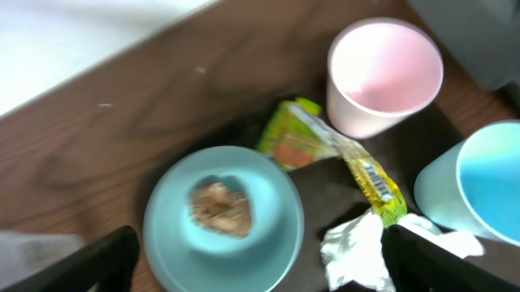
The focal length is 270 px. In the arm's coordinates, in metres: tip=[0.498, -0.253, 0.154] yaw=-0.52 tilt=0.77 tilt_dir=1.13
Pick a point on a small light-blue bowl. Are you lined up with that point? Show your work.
Small light-blue bowl: pixel (203, 260)
Spot straight below the gripper: (272, 235)
Error right in the image: about -0.058 m
Error up in the image: about -0.021 m
Image right, in the arm's axes = (cos(yaw), sin(yaw)) = (cos(-0.52), sin(-0.52)) = (0.868, -0.497)
Image up, in the arm's axes = (-sin(yaw), cos(yaw)) = (0.497, 0.868)
Move = error right * image right + error up * image up = -0.058 * (0.868, -0.497) + (-0.021) * (0.497, 0.868) = (-0.061, 0.011) m
Goal = tip + move = (0.498, -0.253) + (-0.061, 0.011) = (0.437, -0.242) m
Distance to move = sqrt((-0.061)^2 + 0.011^2) = 0.062 m
Lined up (within 0.02 m)? 0.062 >= 0.02, so no
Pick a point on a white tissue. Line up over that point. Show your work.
White tissue: pixel (351, 244)
Spot straight below the gripper: (272, 235)
Error right in the image: about 0.064 m
Error up in the image: about -0.007 m
Image right, in the arm's axes = (cos(yaw), sin(yaw)) = (cos(-0.52), sin(-0.52)) = (0.868, -0.497)
Image up, in the arm's axes = (-sin(yaw), cos(yaw)) = (0.497, 0.868)
Move = error right * image right + error up * image up = 0.064 * (0.868, -0.497) + (-0.007) * (0.497, 0.868) = (0.052, -0.038) m
Goal = tip + move = (0.498, -0.253) + (0.052, -0.038) = (0.550, -0.291) m
Distance to move = sqrt(0.052^2 + (-0.038)^2) = 0.064 m
Lined up before the move (within 0.02 m)? 0.064 >= 0.02, so no
